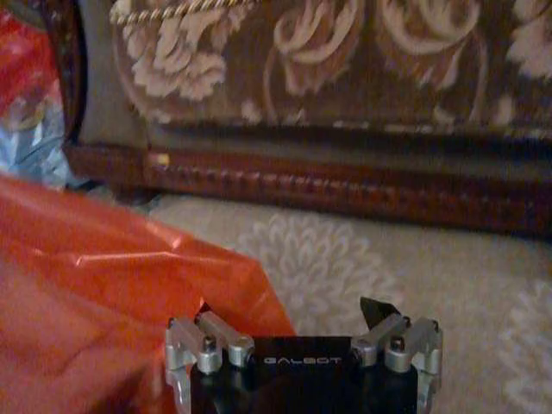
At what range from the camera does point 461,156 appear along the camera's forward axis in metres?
0.542

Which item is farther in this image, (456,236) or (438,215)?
(456,236)

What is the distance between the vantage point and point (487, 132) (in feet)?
1.390

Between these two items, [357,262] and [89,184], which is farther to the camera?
[89,184]

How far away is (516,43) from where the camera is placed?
0.375 metres

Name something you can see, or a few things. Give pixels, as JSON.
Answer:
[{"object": "red bag", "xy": [96, 292]}]

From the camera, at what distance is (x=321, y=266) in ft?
2.178

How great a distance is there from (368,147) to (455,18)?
0.228 m

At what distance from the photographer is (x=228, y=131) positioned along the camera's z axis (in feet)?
2.067

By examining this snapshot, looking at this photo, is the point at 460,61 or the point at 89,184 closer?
the point at 460,61

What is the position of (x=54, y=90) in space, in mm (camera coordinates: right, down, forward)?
(-608, -248, 754)

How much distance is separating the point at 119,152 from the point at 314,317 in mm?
578

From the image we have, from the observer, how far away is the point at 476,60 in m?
0.392

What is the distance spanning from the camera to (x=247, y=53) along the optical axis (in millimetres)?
462

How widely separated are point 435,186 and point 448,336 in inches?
8.82

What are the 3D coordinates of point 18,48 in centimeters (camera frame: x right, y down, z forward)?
(-67.7, -31.8, 72.5)

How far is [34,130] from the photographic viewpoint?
0.764m

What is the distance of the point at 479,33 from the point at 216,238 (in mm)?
609
